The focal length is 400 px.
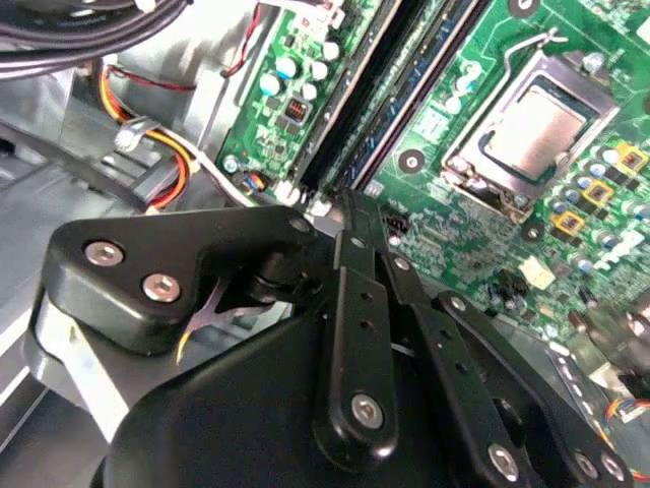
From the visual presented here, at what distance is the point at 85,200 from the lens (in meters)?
0.13

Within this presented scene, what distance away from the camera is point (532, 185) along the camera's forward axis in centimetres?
18.6

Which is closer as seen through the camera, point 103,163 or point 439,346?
point 439,346

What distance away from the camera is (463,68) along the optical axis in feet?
0.55

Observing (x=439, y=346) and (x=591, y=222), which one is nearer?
(x=439, y=346)

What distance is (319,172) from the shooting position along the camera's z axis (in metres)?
0.18

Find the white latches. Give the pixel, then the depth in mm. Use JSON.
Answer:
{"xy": [285, 191], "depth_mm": 183}

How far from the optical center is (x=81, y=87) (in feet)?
0.53

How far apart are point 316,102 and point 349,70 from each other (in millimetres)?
20

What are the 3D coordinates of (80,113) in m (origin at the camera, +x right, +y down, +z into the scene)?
(-0.099, -0.052, 0.162)

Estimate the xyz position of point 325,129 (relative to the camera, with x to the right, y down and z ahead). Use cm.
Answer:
(0.1, -4.5, 16.3)

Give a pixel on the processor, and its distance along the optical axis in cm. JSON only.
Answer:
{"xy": [533, 126], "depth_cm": 17.2}

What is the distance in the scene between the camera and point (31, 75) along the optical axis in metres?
0.12

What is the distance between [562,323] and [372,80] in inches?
7.06

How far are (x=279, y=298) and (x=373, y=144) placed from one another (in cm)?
9.6

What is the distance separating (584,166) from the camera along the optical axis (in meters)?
0.18

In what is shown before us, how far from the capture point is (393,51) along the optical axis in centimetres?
16.3

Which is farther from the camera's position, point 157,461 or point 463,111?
point 463,111

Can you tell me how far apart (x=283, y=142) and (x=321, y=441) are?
0.483ft
